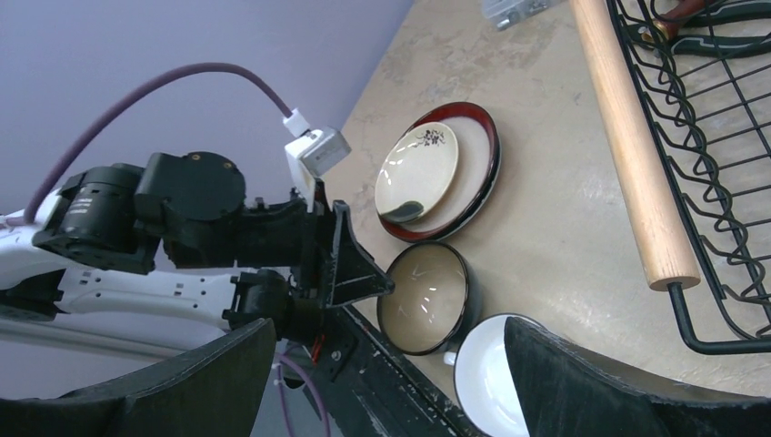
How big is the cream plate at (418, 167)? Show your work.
Real size ≈ 15.1 cm
Edge pixels: (393, 221), (442, 123)
Size in the image = sqrt((442 - 393)^2 + (221 - 123)^2) = 110 px
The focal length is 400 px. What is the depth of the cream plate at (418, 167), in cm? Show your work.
Depth = focal length * real size / size in the image = 400 * 15.1 / 110 = 54.9 cm
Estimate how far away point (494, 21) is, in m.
0.585
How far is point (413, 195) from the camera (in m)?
0.542
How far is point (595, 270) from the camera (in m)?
0.369
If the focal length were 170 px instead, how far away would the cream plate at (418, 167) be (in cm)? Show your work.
Depth = focal length * real size / size in the image = 170 * 15.1 / 110 = 23.3 cm
